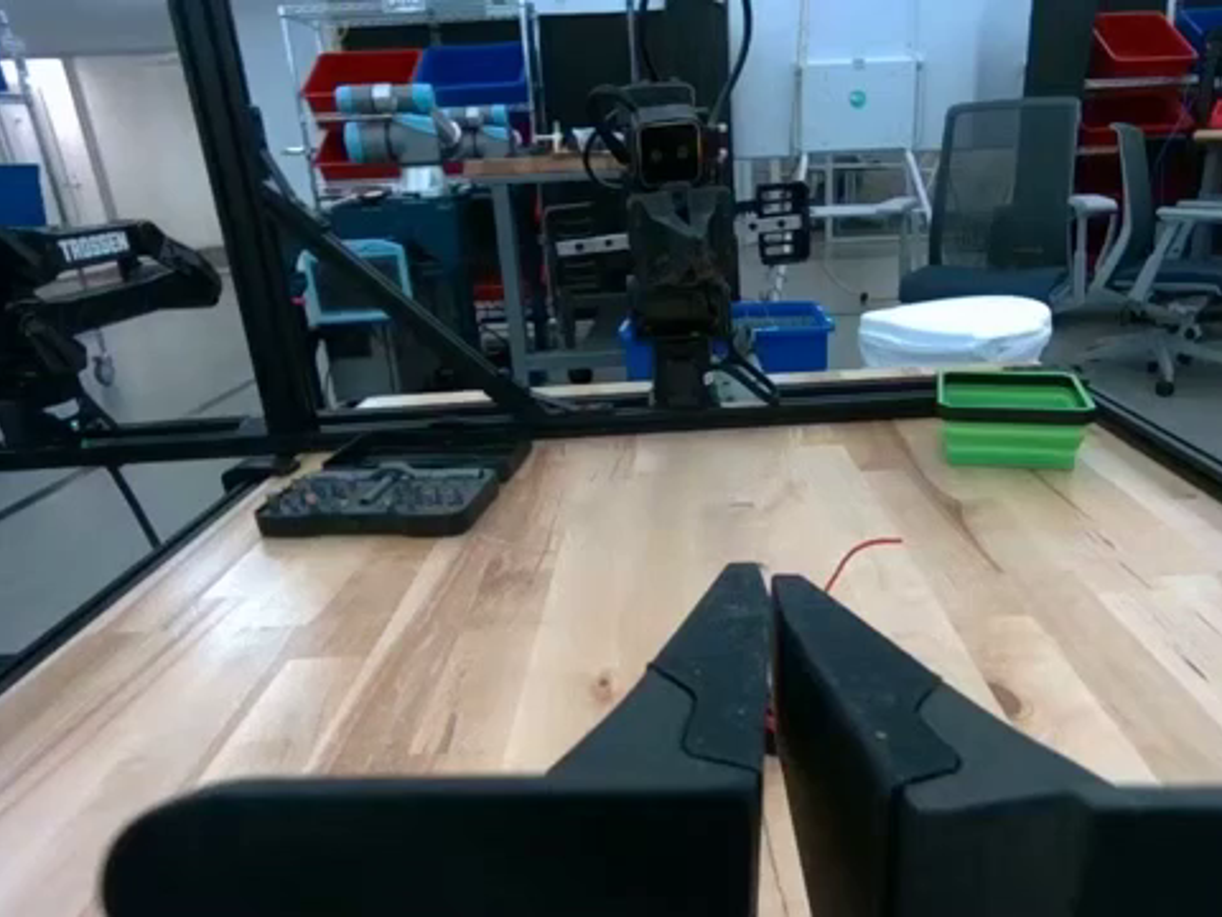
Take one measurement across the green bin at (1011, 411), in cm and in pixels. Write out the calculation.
Real size: about 10.6 cm
Opposite edges: (943, 419), (1093, 419)
Size in the image = 1093 - 943 = 150 px
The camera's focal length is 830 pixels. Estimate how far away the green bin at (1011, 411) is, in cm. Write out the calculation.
Depth = focal length * real size / size in the image = 830 * 10.6 / 150 = 58.7 cm
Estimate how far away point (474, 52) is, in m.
3.922
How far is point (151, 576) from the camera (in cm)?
53.7
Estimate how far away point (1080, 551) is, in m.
0.502
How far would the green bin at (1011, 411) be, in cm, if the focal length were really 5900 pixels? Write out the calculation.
Depth = focal length * real size / size in the image = 5900 * 10.6 / 150 = 416.9 cm
